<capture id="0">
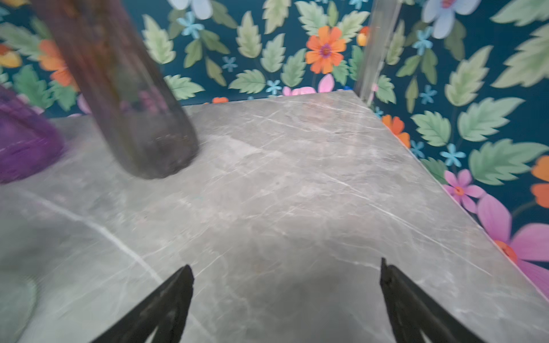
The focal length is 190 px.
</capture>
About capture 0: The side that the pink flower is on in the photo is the right.
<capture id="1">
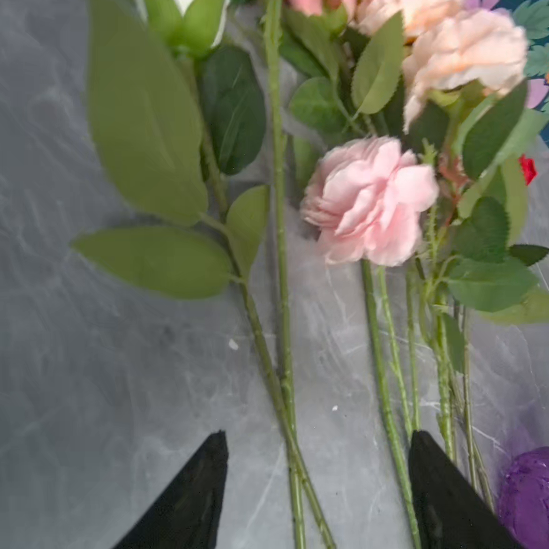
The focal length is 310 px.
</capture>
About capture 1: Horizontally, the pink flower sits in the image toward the right.
